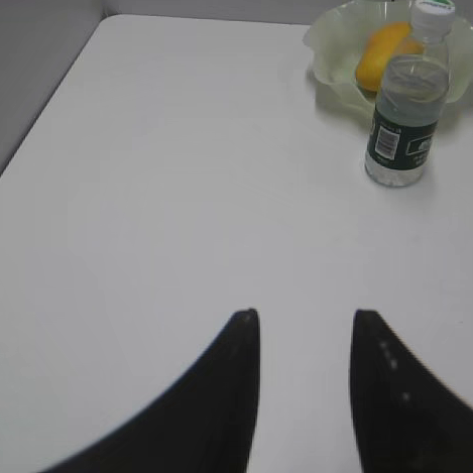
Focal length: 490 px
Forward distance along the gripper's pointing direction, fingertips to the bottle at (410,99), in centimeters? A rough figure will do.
32 centimeters
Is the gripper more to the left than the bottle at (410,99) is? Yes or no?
Yes
